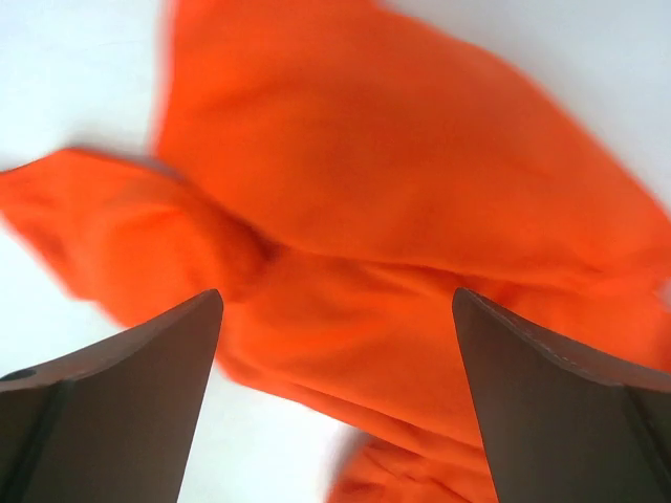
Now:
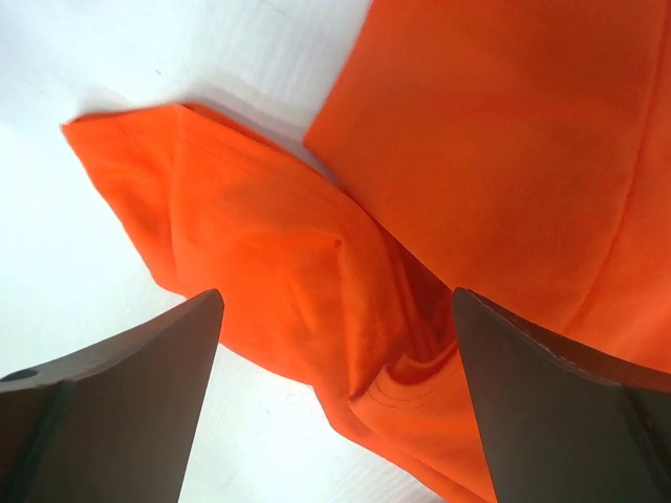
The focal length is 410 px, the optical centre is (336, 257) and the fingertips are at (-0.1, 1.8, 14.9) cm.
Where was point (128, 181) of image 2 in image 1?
[35, 219]
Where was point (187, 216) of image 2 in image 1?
[82, 232]
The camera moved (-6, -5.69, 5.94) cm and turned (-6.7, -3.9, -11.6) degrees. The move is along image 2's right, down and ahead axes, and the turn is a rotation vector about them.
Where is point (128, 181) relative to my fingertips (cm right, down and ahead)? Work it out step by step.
Match in image 1: (35, 219)
Lens distortion: small
Corrected for the turn = (35, 219) rotated by (6.7, 3.9, 11.6) degrees = (87, 117)
Parallax in y = 117 - 181 = -64 px
Pixels from centre = 117 - 257 = -140 px
Depth = (focal length * move down - pixels from centre * move ahead) / parallax = (410 * (-5.69) - (-140) * 5.94) / (-64) = (-2332.9 - (-831.6)) / (-64) = -1501.3 / (-64) = 23.5 cm
Right of the camera = (x - centre x) * depth / focal length = (128 - 336) * 23.5 / 410 = -11.9 cm
Down from the camera = (y - centre y) * depth / focal length = (181 - 257) * 23.5 / 410 = -4.4 cm
Offset = (right, down, depth) - fingertips = (-11.9, -4.4, 23.5) - (-0.1, 1.8, 14.9) = (-11.8, -6.2, 8.6) cm
Would closing now pinch that exact spot? no
